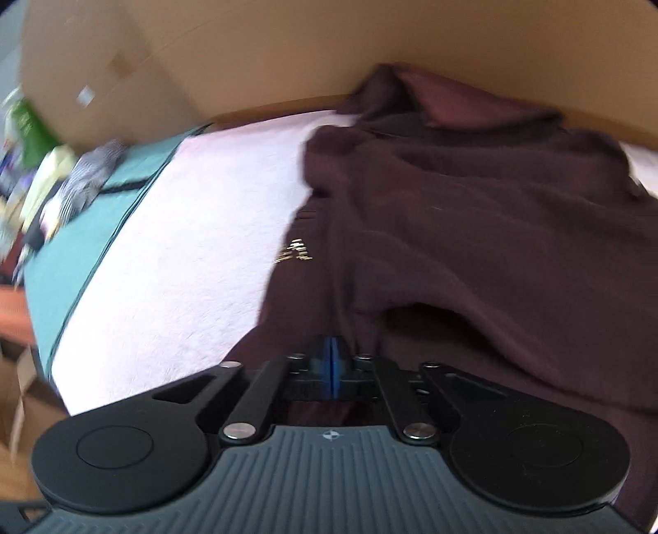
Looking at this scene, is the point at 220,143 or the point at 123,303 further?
the point at 220,143

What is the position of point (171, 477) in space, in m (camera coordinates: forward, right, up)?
(0.039, -0.028, -0.036)

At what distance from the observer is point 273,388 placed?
0.075 meters

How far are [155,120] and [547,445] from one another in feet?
2.151

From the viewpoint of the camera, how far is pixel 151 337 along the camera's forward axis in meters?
0.205

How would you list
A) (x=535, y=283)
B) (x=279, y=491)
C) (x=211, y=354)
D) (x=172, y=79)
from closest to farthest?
(x=279, y=491)
(x=535, y=283)
(x=211, y=354)
(x=172, y=79)

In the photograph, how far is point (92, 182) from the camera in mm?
539

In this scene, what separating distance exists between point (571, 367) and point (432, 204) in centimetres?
11.4

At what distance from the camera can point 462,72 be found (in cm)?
18.5

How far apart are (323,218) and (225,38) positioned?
0.724ft

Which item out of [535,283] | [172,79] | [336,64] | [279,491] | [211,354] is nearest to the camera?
[279,491]

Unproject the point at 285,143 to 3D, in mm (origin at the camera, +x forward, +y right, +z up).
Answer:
(275, -47, 122)

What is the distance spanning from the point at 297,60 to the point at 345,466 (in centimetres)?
29.7

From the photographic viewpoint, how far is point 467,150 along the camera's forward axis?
165 millimetres

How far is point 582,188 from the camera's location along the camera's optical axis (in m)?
0.121

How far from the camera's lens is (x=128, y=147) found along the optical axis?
0.613 m

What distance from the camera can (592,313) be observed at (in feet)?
0.345

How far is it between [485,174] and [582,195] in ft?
0.196

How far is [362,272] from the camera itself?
14.4 cm

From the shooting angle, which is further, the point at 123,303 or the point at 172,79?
the point at 172,79

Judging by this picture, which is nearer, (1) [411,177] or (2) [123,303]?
(1) [411,177]

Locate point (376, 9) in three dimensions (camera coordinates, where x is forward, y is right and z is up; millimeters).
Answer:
(160, 31, 189)

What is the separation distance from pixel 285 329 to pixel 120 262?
26.1 centimetres
